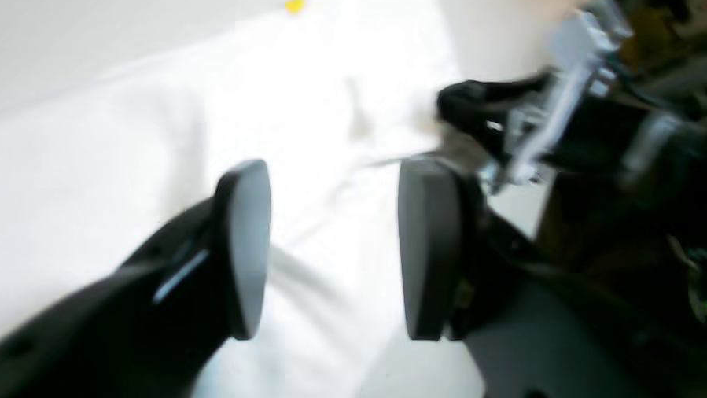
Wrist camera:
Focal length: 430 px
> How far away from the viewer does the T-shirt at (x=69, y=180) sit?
It's about 0.166 metres away.
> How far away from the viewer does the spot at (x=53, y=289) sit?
It's about 0.152 metres away.
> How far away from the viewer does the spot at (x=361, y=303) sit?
It's about 0.242 metres away.
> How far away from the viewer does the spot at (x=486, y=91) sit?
It's about 0.341 metres away.
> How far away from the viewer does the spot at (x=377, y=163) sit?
It's about 0.290 metres away.
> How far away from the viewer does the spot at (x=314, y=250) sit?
It's about 0.232 metres away.
